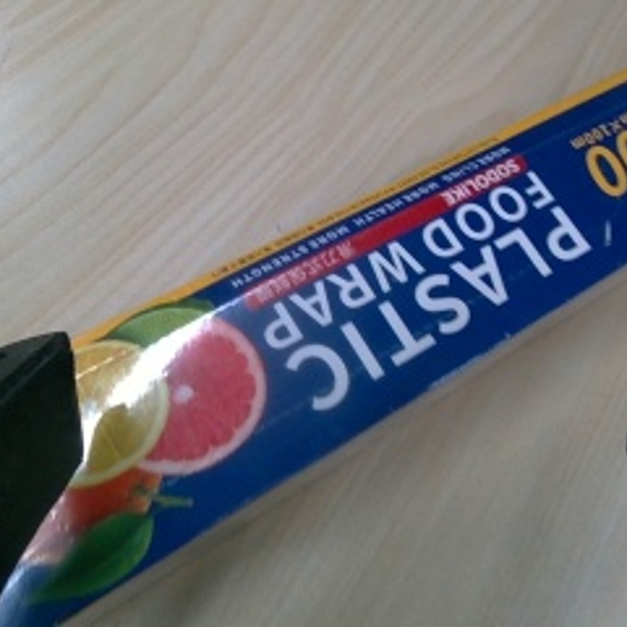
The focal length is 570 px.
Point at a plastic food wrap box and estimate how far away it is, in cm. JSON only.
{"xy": [241, 374], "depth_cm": 12.9}
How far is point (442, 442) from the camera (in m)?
0.171
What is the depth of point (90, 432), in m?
0.109
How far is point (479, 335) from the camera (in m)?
0.138
